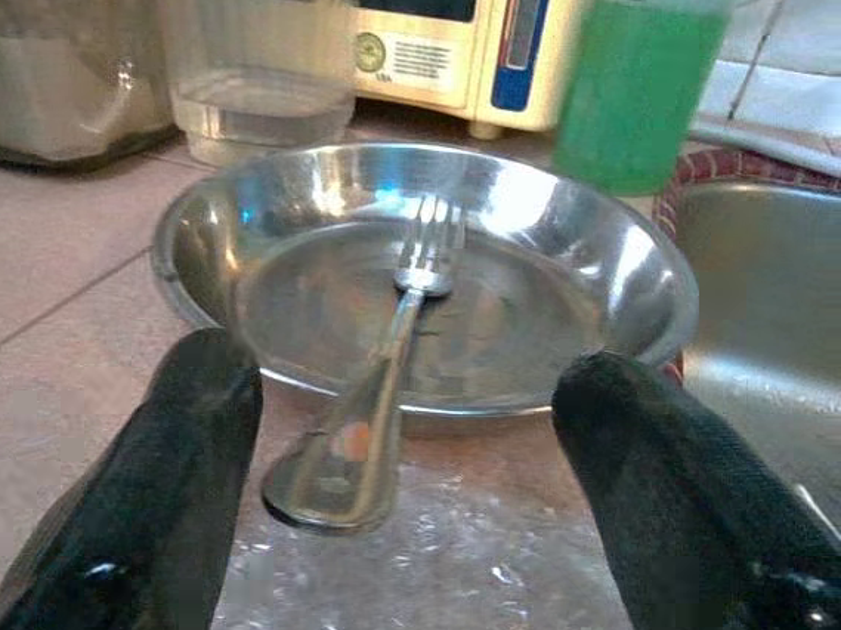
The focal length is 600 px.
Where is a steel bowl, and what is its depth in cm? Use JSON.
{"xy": [277, 250], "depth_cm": 21.5}
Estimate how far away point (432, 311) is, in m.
0.206
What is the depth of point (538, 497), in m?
0.147
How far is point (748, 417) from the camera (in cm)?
38.4
